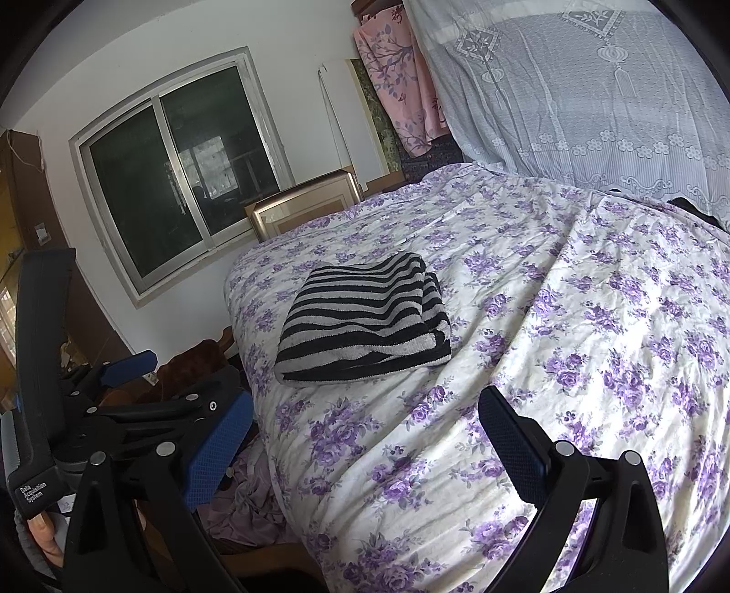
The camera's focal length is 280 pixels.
I want to know how far the black-and-grey striped garment at <365, 319> is from the camera. Use meters. 0.316
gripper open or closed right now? The gripper is open.
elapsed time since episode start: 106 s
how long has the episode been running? 106 s
Depth check: which is nearer the camera, pixel <340, 143> or pixel <389, 394>? pixel <389, 394>
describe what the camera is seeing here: A folded striped knit item lies on a bed with a white and purple floral sheet, with black gripper parts in the foreground and a window on the left wall.
So how far away from us is pixel <302, 320> in this picture (meters)? 0.323
